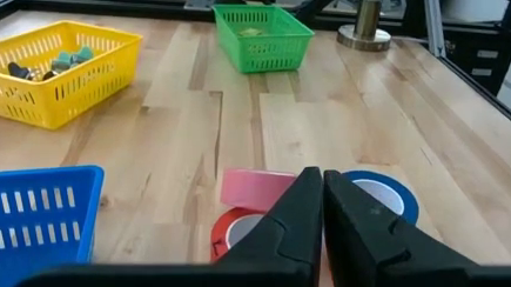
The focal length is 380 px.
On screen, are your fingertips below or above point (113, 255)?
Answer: Above
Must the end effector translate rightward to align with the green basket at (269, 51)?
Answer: No
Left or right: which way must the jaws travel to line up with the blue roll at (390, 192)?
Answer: Right
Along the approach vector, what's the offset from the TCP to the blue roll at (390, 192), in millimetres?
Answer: Approximately 123 mm
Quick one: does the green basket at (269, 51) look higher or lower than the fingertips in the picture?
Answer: Higher
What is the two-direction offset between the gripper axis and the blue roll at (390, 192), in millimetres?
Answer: Right by 57 mm / down by 76 mm
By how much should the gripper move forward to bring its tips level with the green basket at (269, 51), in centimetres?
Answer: Approximately 43.0 cm
